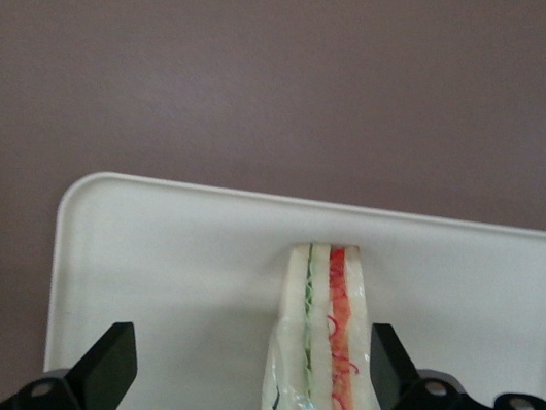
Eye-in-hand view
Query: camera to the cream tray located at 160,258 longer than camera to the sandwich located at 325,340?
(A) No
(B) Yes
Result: B
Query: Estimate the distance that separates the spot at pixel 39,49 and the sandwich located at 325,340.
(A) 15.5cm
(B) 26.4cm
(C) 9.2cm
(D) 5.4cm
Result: B
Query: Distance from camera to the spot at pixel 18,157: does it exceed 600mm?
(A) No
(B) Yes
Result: A
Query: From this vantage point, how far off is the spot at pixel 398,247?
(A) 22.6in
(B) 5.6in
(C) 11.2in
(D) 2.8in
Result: C
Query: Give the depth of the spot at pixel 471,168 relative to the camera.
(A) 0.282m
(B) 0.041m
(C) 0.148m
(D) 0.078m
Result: A
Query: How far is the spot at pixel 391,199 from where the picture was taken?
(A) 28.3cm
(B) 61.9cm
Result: A
